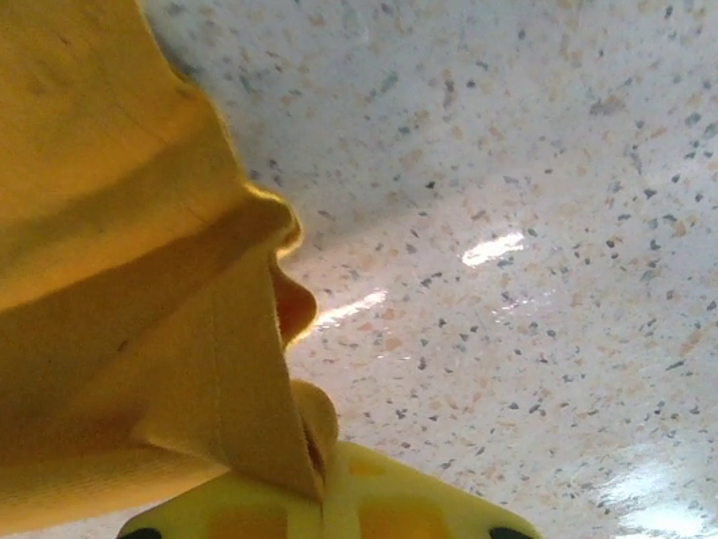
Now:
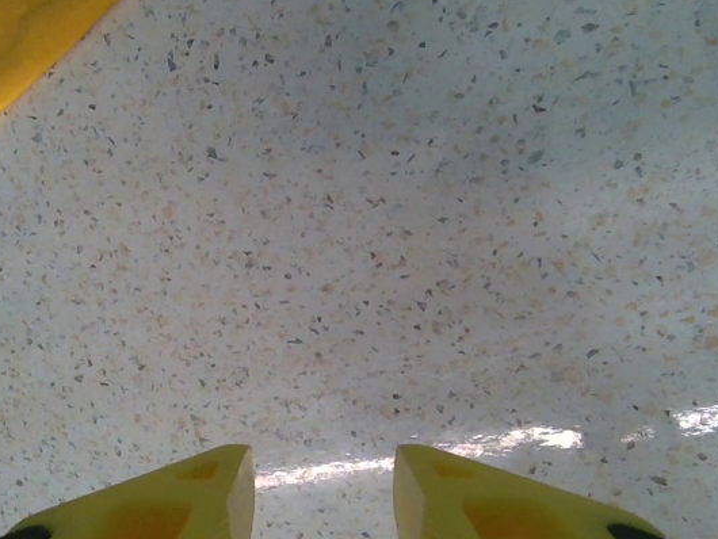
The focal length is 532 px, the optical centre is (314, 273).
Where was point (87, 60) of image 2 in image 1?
out of view
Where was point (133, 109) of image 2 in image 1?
out of view
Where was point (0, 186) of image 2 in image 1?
out of view
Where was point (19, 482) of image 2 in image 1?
out of view
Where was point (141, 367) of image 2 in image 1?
out of view
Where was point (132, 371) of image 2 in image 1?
out of view
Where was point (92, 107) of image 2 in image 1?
out of view
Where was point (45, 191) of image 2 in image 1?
out of view
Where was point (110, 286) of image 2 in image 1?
out of view
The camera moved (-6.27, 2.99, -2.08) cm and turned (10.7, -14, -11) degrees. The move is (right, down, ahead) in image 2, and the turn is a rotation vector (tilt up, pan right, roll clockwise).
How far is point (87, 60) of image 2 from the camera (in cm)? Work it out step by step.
In image 1: out of view, so can't triangulate
Depth ≈ 17.9 cm
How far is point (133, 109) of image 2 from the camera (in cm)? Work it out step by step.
In image 1: out of view, so can't triangulate
Depth ≈ 17.8 cm
